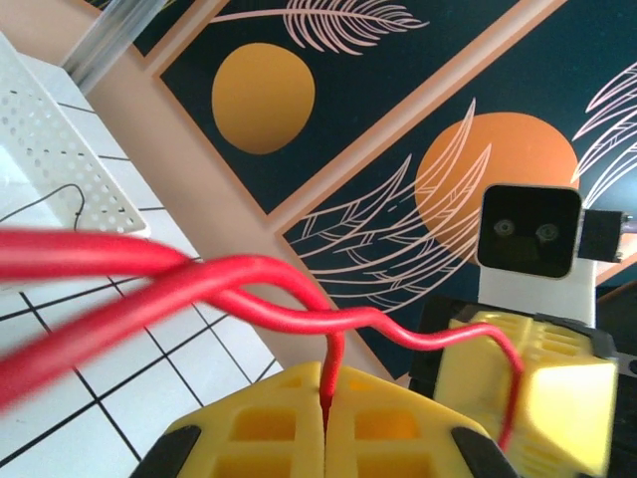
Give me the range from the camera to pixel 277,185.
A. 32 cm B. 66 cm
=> B
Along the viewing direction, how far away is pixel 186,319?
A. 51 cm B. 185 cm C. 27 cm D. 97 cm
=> A
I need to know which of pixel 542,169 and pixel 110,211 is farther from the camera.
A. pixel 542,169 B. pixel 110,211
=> A
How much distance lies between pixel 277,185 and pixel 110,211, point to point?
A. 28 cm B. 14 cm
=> A
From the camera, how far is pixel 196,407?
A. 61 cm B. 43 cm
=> B
